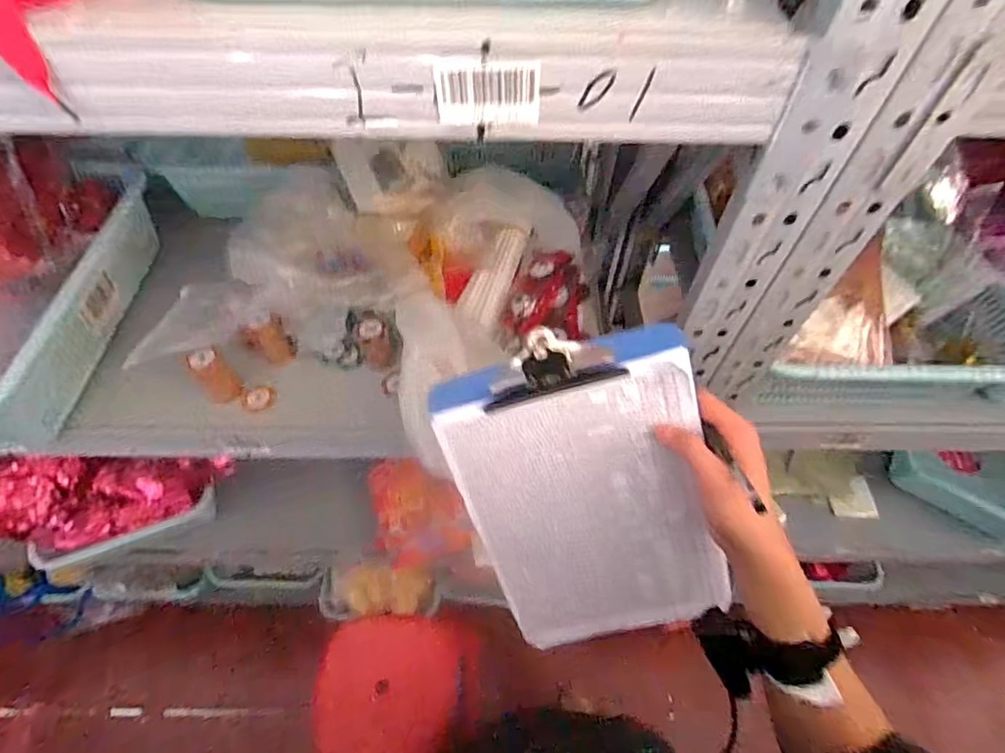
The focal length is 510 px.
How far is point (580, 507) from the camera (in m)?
0.446
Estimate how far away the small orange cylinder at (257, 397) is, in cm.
62.2
